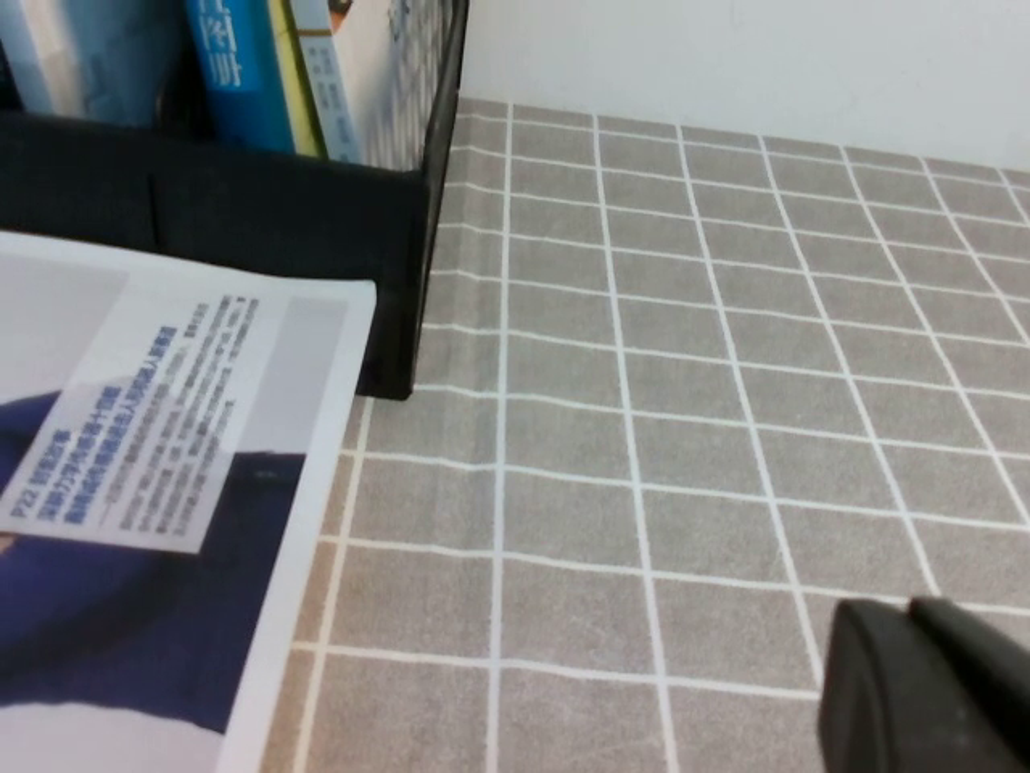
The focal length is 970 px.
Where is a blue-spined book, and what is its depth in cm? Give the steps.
Location: (234, 36)
Edge pixels: (206, 83), (278, 68)
Apparent size = sqrt((278 - 206)**2 + (83 - 68)**2) = 74 px
Physical size ~ 2.3 cm
Distance from the camera = focal length * physical size / apparent size = 970 * 2.3 / 74 = 30.1 cm
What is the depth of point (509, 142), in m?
0.526
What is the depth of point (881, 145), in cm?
57.9
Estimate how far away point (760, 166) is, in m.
0.546
